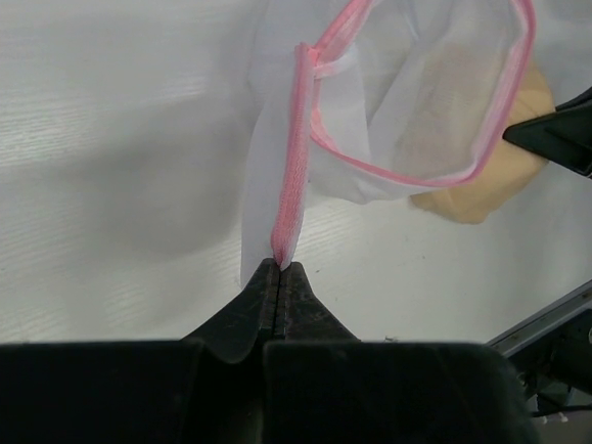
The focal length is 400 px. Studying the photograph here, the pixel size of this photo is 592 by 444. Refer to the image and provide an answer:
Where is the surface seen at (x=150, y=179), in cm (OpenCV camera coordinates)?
(-10.3, -3.0, 28.3)

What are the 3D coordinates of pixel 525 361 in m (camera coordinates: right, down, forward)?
(0.299, 0.182, 0.515)

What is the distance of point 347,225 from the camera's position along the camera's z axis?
0.367m

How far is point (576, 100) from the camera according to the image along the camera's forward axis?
0.377 m

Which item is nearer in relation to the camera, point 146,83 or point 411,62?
point 146,83

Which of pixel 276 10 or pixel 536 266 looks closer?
pixel 276 10

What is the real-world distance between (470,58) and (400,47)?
86 mm

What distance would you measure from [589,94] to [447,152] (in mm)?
201

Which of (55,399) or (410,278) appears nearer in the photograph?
(55,399)

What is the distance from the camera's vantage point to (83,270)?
0.272 m

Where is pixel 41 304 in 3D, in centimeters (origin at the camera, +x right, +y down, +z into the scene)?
(-16.8, 5.4, 26.3)

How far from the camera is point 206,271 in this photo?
312 mm

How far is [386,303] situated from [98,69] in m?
0.320

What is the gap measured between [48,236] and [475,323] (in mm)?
447

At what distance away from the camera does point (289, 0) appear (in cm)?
30.5

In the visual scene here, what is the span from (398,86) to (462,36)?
65mm

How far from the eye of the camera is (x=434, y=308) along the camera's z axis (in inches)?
17.17

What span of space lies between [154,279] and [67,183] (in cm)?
8.8

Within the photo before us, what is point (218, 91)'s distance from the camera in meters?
0.296

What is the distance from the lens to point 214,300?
1.045 ft

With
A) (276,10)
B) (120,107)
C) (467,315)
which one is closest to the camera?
(120,107)

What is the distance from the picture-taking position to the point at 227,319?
0.289ft

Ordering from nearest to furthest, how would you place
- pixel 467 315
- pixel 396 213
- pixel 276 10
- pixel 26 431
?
pixel 26 431 < pixel 276 10 < pixel 396 213 < pixel 467 315
